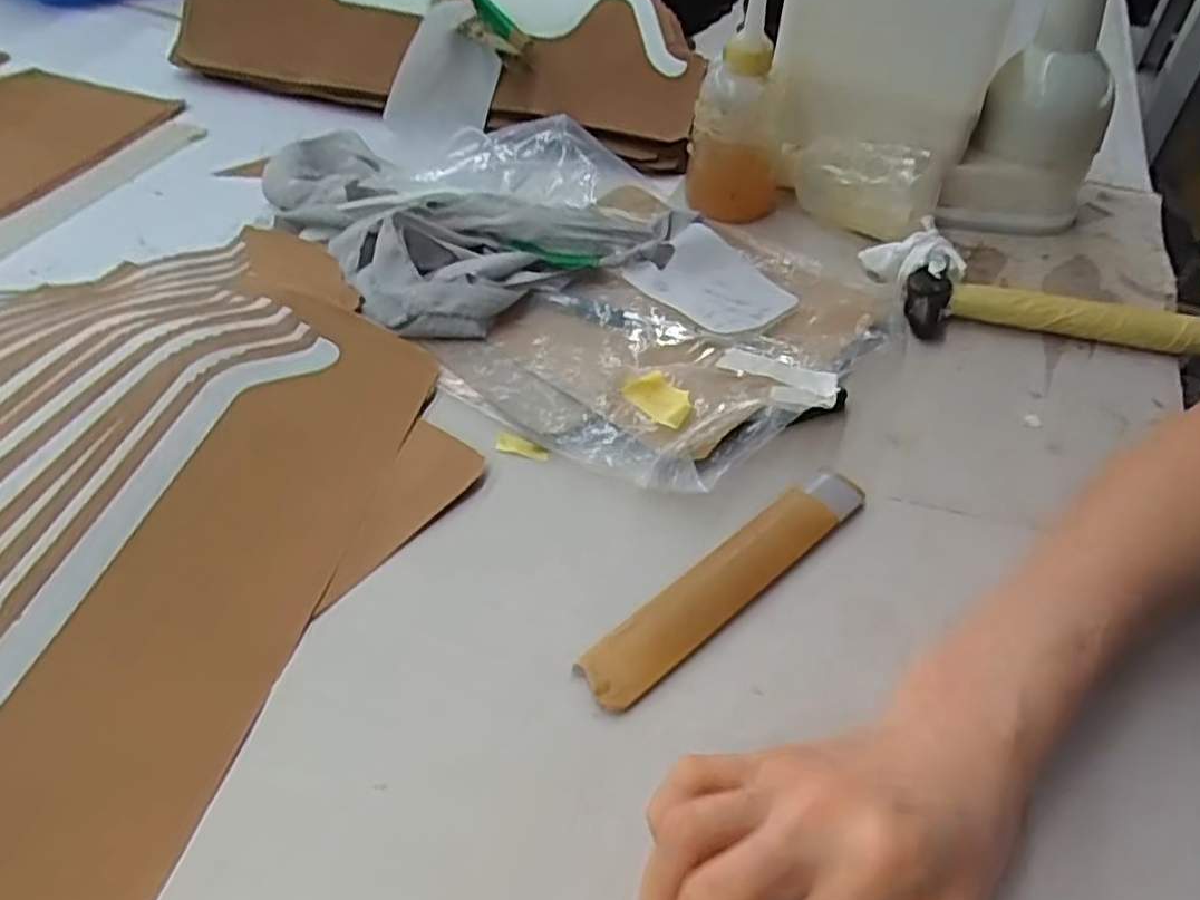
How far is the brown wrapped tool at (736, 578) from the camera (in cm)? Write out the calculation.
Opposite edges: (592, 696), (846, 477)
Real size across the view ≈ 15.4 cm
Size in the image = √((846 − 592)² + (696 − 477)²) = 335 px
Focal length ≈ 800 px
Distance from the camera = focal length × real size / size in the image = 800 × 15.4 / 335 = 36.8 cm
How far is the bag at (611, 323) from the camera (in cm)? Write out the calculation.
Opposite edges: (440, 170), (841, 393)
Real size across the view ≈ 29.6 cm
Size in the image = √((841 − 440)² + (393 − 170)²) = 459 px
Distance from the camera = focal length × real size / size in the image = 800 × 29.6 / 459 = 51.6 cm
